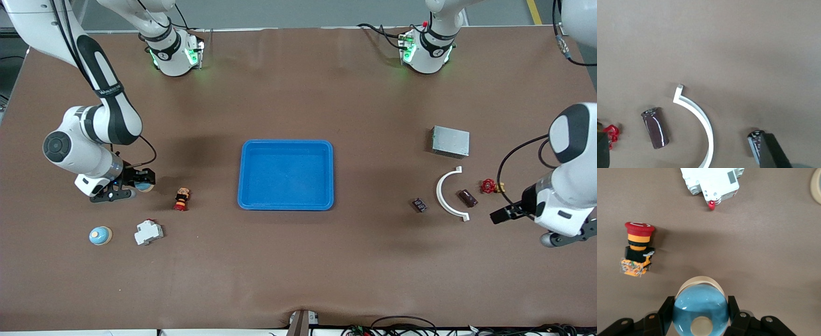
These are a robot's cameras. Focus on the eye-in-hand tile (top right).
What is the current distance between the fingertips and the capacitor at pixel (654, 127)?
About 0.271 meters
